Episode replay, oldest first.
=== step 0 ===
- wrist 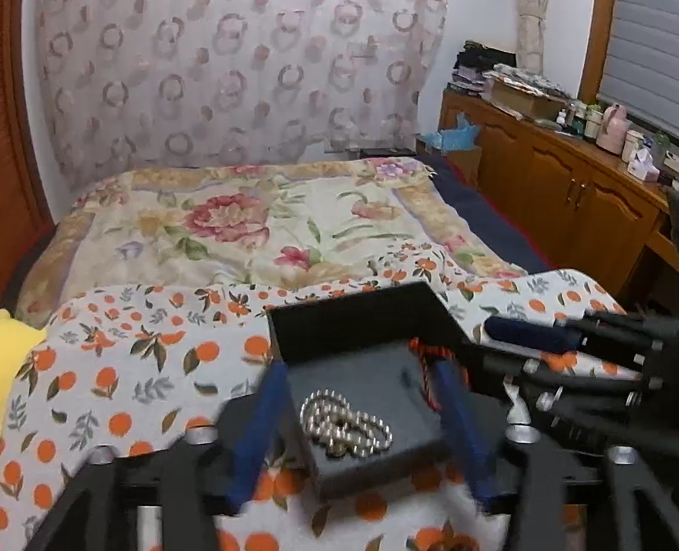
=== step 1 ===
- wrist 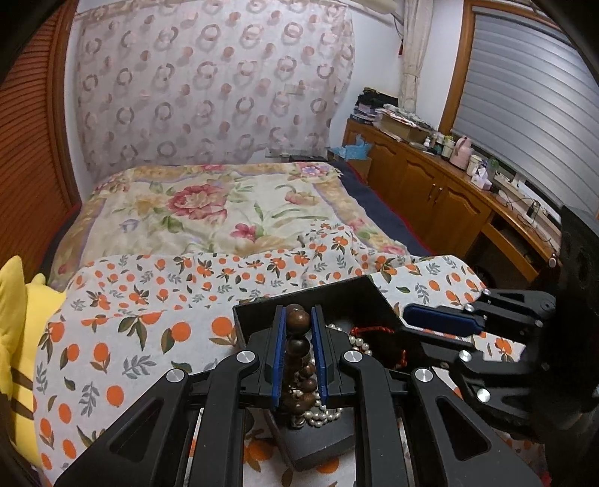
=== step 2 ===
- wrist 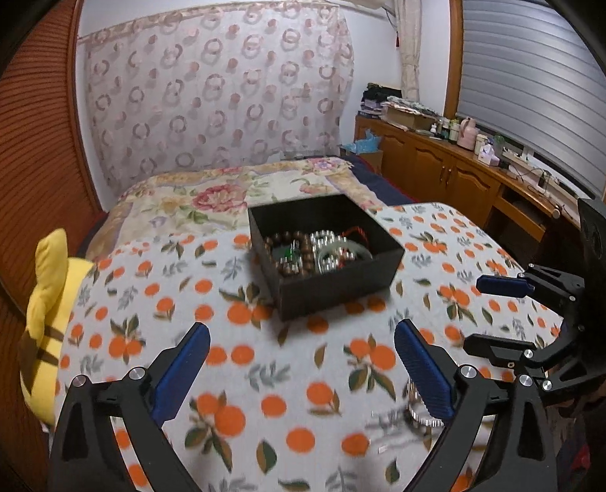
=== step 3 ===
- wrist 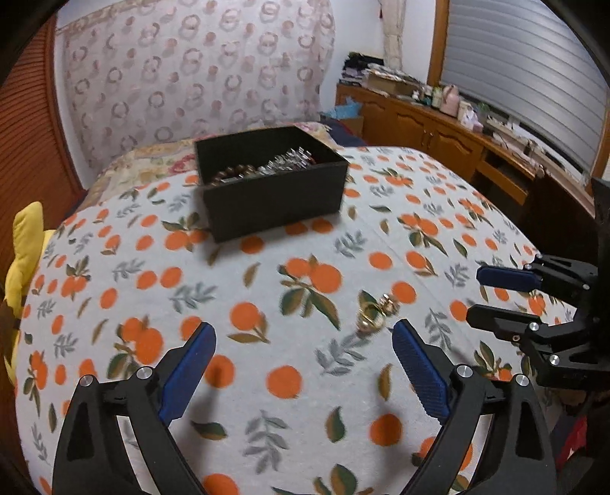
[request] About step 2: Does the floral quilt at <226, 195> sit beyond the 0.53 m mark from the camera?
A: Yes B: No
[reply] A
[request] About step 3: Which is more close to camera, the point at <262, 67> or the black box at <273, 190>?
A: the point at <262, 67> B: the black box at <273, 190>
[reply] B
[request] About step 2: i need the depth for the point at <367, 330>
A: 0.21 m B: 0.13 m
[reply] A
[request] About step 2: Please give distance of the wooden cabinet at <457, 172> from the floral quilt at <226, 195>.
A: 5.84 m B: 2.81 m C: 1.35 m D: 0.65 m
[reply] C
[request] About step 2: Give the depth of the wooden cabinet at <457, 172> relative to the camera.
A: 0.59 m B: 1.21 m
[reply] B
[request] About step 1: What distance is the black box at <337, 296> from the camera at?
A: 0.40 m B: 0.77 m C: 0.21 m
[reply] C
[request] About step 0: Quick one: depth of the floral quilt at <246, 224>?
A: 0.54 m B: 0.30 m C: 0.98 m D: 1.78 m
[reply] C
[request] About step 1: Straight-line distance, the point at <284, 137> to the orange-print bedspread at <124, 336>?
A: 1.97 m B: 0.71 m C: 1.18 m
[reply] A
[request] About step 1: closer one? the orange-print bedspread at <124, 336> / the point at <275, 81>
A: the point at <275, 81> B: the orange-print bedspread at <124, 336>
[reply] B
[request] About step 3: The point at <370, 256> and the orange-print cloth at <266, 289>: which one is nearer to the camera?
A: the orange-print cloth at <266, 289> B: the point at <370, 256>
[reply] A
